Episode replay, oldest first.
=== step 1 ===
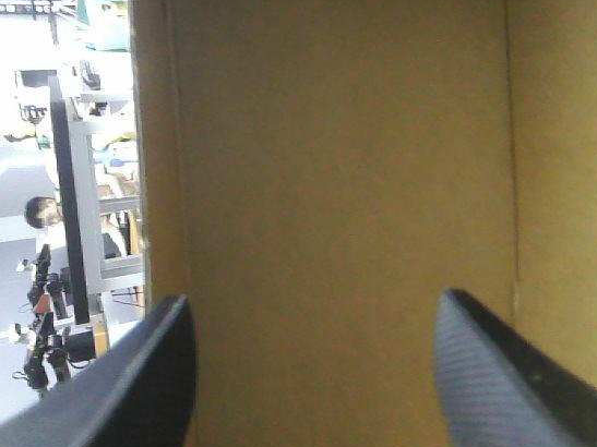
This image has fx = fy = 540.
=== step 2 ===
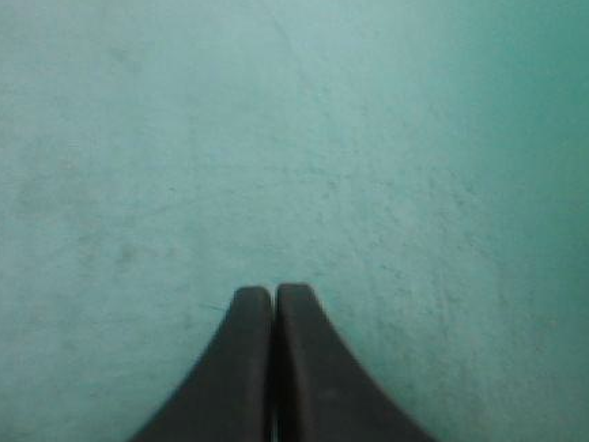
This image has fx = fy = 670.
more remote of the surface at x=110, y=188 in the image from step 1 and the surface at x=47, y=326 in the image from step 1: the surface at x=110, y=188 in the image from step 1
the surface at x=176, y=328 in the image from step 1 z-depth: 106mm
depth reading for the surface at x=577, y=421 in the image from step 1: 71mm
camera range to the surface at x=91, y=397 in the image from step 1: 80mm
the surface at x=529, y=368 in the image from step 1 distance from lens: 85mm
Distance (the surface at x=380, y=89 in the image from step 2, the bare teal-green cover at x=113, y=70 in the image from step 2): 161mm
